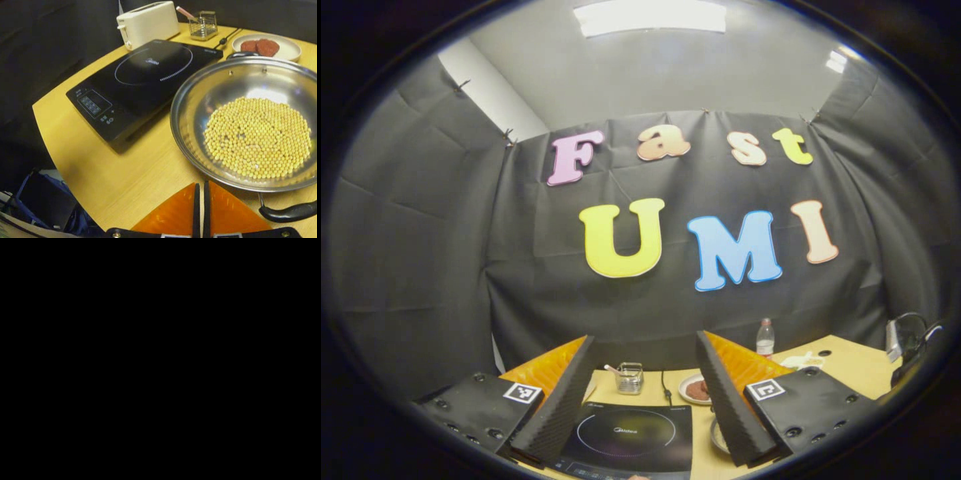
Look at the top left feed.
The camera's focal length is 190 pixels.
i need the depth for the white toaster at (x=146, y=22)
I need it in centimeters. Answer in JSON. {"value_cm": 53.9}
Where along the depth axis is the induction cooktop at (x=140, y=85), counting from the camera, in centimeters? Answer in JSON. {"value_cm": 36.6}
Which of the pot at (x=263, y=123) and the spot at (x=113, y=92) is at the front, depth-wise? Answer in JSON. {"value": "pot at (x=263, y=123)"}
